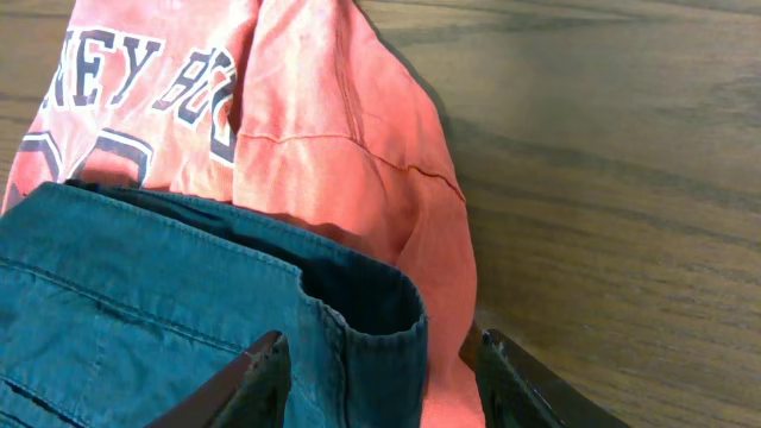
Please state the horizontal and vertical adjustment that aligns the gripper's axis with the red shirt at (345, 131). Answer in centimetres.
Aligning the claw with the red shirt at (345, 131) in the end effector's frame takes 1.4 centimetres left and 3.5 centimetres up.
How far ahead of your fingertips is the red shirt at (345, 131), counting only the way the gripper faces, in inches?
Counting only the direction the gripper points, the red shirt at (345, 131) is ahead of the jaw tips by 3.1 inches.
